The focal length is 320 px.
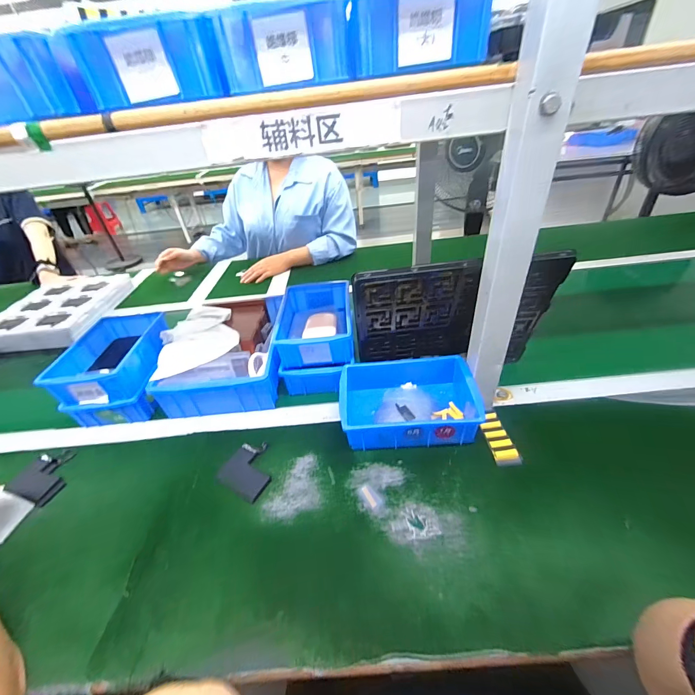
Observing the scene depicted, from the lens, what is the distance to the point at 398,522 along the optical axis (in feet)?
1.31

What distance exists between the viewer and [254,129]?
32.6 cm

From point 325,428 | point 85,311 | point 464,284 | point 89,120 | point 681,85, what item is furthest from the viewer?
point 681,85

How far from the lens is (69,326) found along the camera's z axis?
83.3 centimetres

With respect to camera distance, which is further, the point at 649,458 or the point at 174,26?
the point at 649,458

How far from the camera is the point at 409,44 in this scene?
30.1cm

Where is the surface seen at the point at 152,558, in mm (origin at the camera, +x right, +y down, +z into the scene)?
(-239, 258, 395)

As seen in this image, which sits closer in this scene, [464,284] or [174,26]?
[174,26]

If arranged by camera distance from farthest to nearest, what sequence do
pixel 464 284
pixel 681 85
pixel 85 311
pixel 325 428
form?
1. pixel 681 85
2. pixel 85 311
3. pixel 325 428
4. pixel 464 284

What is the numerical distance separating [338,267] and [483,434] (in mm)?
754

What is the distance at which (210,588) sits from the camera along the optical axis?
0.37 meters

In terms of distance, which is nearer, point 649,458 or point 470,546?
point 470,546

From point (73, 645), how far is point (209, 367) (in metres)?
0.36

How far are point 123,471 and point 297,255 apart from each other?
2.496 ft

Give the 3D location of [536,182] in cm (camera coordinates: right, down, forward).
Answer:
(19.0, -16.6, 32.5)

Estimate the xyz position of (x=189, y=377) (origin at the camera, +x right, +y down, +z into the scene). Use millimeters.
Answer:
(-267, 50, 547)

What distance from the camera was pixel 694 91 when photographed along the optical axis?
1.02m

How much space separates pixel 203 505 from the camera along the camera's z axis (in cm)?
44.2

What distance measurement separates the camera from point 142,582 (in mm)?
375

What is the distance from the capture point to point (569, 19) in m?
0.25

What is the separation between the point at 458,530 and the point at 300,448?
24.3 cm

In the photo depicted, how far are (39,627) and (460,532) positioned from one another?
477mm

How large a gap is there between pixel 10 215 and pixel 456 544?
1.93m
